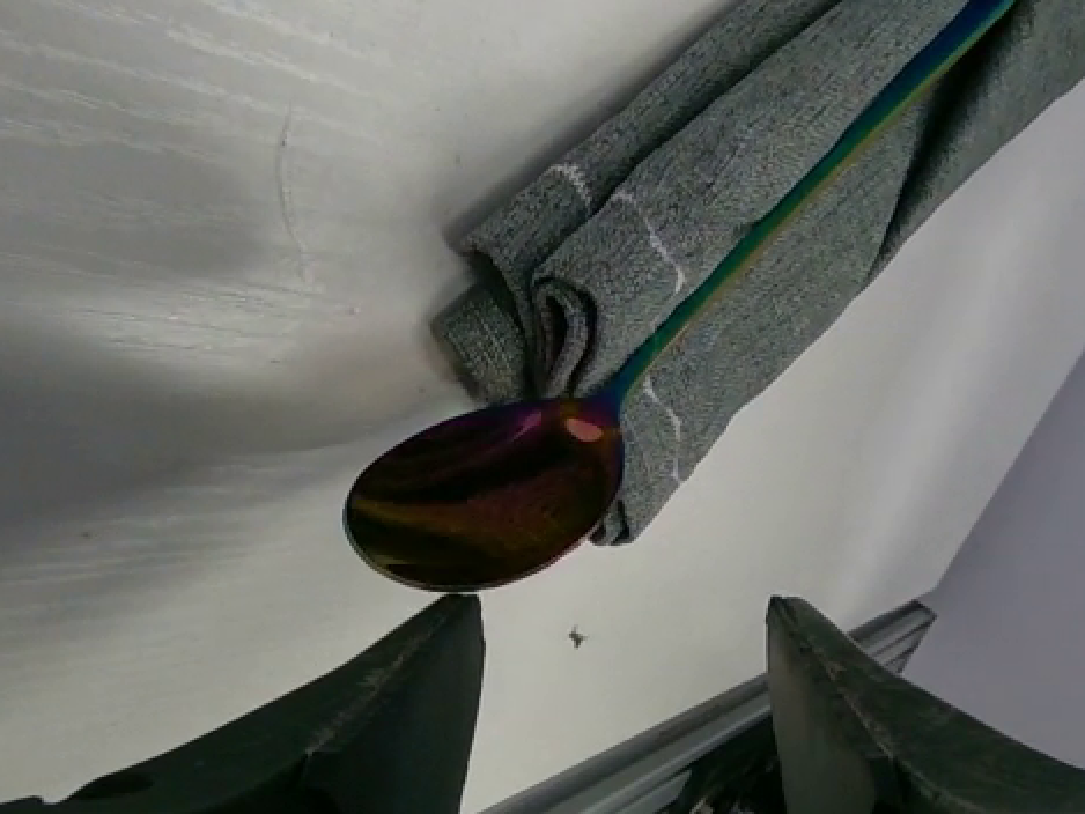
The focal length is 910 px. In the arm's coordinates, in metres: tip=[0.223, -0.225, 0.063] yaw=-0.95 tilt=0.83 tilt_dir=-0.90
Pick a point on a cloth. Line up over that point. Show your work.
Cloth: pixel (593, 255)
Spot straight below the gripper: (415, 452)
Gap right in the image ≈ 0.031 m
Gap up in the image ≈ 0.037 m
Image right, in the arm's axes = (cos(yaw), sin(yaw)) = (cos(-0.95), sin(-0.95)) = (0.582, -0.813)
Image up, in the arm's axes = (-sin(yaw), cos(yaw)) = (0.813, 0.582)
Move = gap right · image right + gap up · image up = 0.031 · (0.582, -0.813) + 0.037 · (0.813, 0.582) = (0.048, -0.004) m
Target = tip + move = (0.223, -0.225) + (0.048, -0.004) = (0.271, -0.229) m
Length of the move = √(0.048² + (-0.004)²) = 0.048 m
Lined up before the move (within 0.02 m)? 0.048 ≥ 0.02, so no
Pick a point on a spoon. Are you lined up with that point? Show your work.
Spoon: pixel (480, 500)
Spot straight below the gripper: (415, 452)
Gap right in the image ≈ -0.007 m (measured in the arm's xy plane; from this camera angle, the point appears right of the landing spot)
Gap up in the image ≈ 0.013 m (measured in the arm's xy plane; from this camera angle, the point appears below the landing spot)
Image right, in the arm's axes = (cos(yaw), sin(yaw)) = (cos(-0.95), sin(-0.95)) = (0.582, -0.813)
Image up, in the arm's axes = (-sin(yaw), cos(yaw)) = (0.813, 0.582)
Move = gap right · image right + gap up · image up = -0.007 · (0.582, -0.813) + 0.013 · (0.813, 0.582) = (0.006, 0.013) m
Target = tip + move = (0.223, -0.225) + (0.006, 0.013) = (0.229, -0.212) m
Length of the move = √(0.006² + 0.013²) = 0.014 m
Lined up (within 0.02 m)? 0.014 < 0.02, so yes
